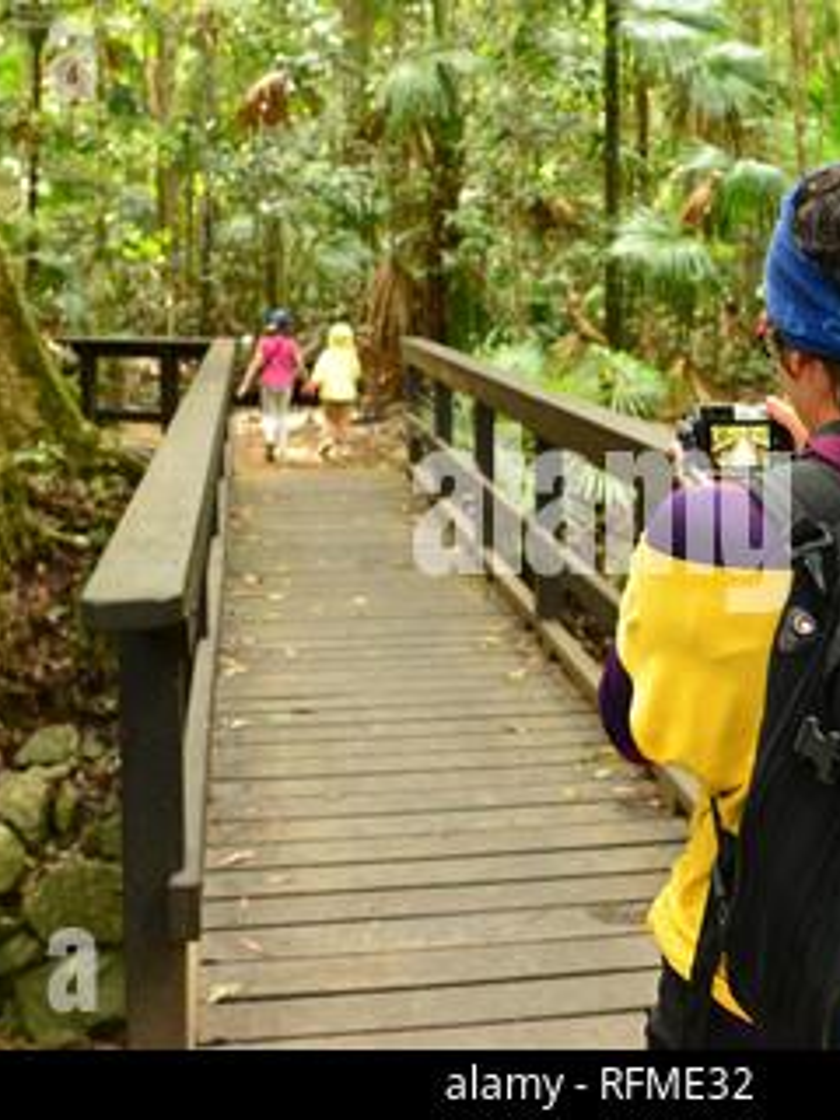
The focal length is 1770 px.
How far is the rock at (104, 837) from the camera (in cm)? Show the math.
Endpoints: (109, 813), (109, 861)
True span ~ 21.8 cm
Span in pixels = 861 - 813 = 48 px
Depth = focal length * true span / span in pixels = 1770 * 21.8 / 48 = 803.9 cm
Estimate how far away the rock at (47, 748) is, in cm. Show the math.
Endpoints: (14, 755), (82, 746)
True span ~ 32.3 cm
Span in pixels = sqrt((82 - 14)**2 + (755 - 746)**2) = 69 px
Depth = focal length * true span / span in pixels = 1770 * 32.3 / 69 = 828.6 cm
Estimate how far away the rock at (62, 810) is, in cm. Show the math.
Endpoints: (67, 779), (62, 835)
True span ~ 25.2 cm
Span in pixels = sqrt((67 - 62)**2 + (835 - 779)**2) = 56 px
Depth = focal length * true span / span in pixels = 1770 * 25.2 / 56 = 796.5 cm
